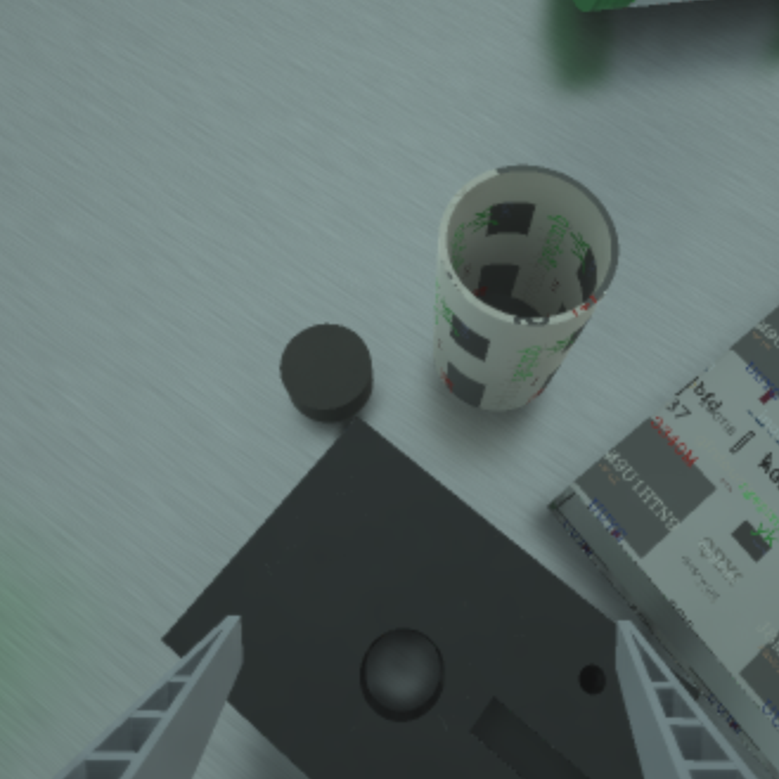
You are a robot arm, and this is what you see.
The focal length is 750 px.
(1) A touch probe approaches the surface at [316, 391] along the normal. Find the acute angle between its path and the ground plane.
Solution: 89 degrees.
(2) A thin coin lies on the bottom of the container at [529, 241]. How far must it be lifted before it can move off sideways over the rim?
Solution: 6.7 centimeters.
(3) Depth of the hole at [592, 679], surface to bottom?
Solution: 1.0 centimeters.
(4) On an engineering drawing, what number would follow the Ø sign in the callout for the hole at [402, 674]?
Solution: 2.0 centimeters.
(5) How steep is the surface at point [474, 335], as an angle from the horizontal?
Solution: 89 degrees.
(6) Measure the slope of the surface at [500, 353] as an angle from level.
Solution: 89 degrees.
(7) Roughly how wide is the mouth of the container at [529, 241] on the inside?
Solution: 3.8 centimeters.
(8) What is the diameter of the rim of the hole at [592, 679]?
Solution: 0.7 centimeters.
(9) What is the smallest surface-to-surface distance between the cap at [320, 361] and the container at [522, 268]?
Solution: 1.9 centimeters.
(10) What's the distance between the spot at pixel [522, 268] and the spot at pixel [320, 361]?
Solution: 6.4 centimeters.
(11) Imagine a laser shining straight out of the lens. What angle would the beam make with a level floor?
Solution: 72 degrees.
